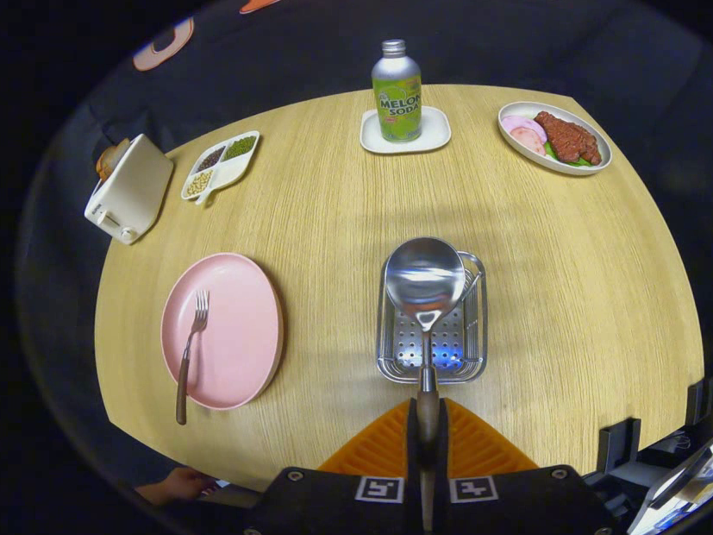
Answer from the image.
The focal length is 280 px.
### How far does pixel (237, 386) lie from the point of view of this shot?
~28.8 cm

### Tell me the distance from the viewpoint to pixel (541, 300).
~24.7 cm

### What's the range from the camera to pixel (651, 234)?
~23.3 cm

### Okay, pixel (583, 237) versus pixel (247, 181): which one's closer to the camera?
pixel (583, 237)

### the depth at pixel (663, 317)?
~18.8 cm

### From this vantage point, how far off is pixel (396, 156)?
~37.7 cm

